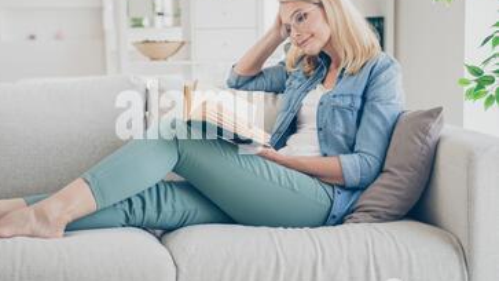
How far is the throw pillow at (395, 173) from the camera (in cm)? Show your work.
Opposite edges: (437, 106), (374, 223)
True span ≈ 34.3 cm
Apparent span = √((437 - 374)² + (223 - 106)²) = 133 px
Focal length ≈ 840 px
Distance = focal length × true span / apparent span = 840 × 34.3 / 133 = 216.6 cm
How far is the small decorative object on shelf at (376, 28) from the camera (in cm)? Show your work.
Opposite edges: (380, 16), (381, 49)
True span ≈ 18.9 cm
Apparent span = √((381 - 380)² + (49 - 16)²) = 33 px
Distance = focal length × true span / apparent span = 840 × 18.9 / 33 = 481.1 cm
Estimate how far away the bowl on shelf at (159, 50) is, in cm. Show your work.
Opposite edges: (133, 44), (185, 45)
True span ≈ 30.7 cm
Apparent span = √((185 - 133)² + (45 - 44)²) = 52 px
Distance = focal length × true span / apparent span = 840 × 30.7 / 52 = 495.9 cm
